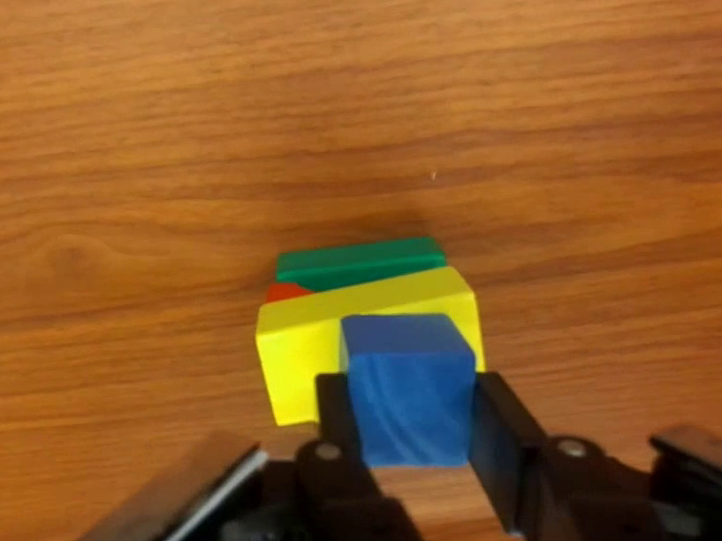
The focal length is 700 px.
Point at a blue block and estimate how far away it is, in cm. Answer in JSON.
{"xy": [414, 409], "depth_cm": 15.9}
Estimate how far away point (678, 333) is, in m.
0.275
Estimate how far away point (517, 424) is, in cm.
14.0
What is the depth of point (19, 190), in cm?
26.1
